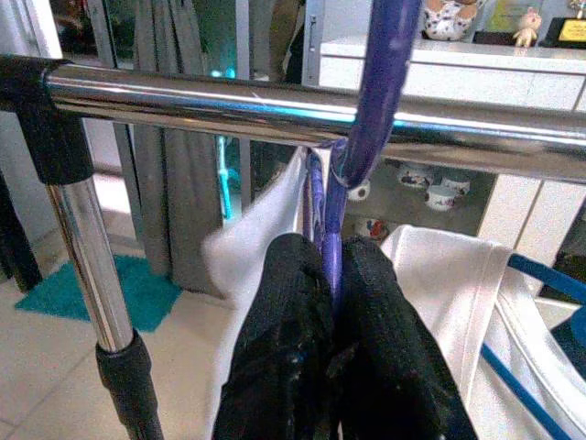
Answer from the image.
1. What's the as-the-crow-flies distance from point (x=220, y=216) to the chrome rail located at (x=275, y=100)? Answer in inches.
37.4 inches
2. How much more remote from the camera is point (x=523, y=357) than the chrome rail located at (x=275, y=100)? Answer in inches.
1.9 inches
3. Between point (x=282, y=295) and point (x=154, y=146), what's closest to the camera?
point (x=282, y=295)
4. From where this photo was taken, how far away is point (x=53, y=132)? Answer in inches.
7.1 inches
5. How do point (x=220, y=216) and point (x=370, y=155) compare, which is closer to the camera?
point (x=370, y=155)
6. depth from camera for point (x=104, y=368)
Answer in inches.
9.9 inches
7. Give me the direct distance from point (x=523, y=357) to point (x=154, y=146). Answer in inches.
38.6 inches
